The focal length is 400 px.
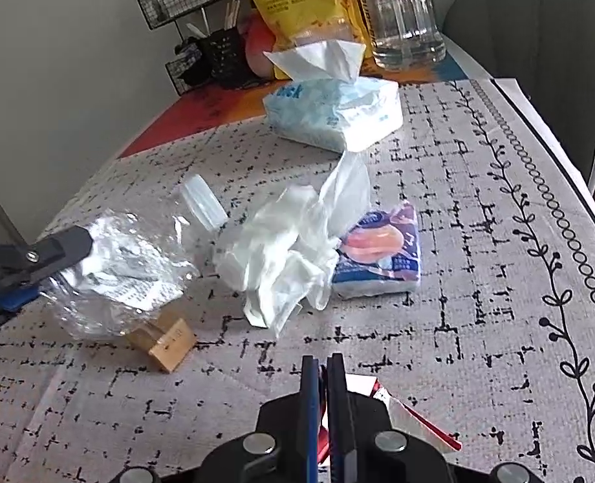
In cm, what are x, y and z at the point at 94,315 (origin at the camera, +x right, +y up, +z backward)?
(-11.0, -3.8, -19.1)

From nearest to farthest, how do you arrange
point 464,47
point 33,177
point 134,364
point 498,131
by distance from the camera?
point 134,364, point 498,131, point 464,47, point 33,177

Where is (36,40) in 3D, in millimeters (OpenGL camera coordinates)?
(-880, 685, -994)

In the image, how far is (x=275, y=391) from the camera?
0.696ft

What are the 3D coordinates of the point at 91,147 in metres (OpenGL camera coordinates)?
(-0.723, 0.337, -1.234)

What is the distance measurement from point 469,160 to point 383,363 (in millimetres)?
220

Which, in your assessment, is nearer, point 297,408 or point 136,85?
point 297,408

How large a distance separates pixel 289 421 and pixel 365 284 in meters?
0.15

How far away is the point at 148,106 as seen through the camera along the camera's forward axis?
1.12 m

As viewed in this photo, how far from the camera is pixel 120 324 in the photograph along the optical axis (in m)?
0.20

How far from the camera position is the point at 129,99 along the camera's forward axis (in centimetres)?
110.8

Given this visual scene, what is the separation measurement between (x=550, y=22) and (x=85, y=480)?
990 millimetres

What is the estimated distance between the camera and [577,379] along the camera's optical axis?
0.513 ft

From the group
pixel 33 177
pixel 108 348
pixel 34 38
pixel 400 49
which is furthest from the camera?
pixel 33 177

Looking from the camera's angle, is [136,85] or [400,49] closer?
[400,49]

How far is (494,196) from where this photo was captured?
0.28 meters

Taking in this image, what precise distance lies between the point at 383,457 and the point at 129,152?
2.385 feet

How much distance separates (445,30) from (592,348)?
914 millimetres

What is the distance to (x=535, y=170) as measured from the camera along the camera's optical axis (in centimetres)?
29.5

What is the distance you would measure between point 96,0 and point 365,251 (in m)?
1.18

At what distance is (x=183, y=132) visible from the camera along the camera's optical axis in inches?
25.60

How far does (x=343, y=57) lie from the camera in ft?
1.25

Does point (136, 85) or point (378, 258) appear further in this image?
point (136, 85)
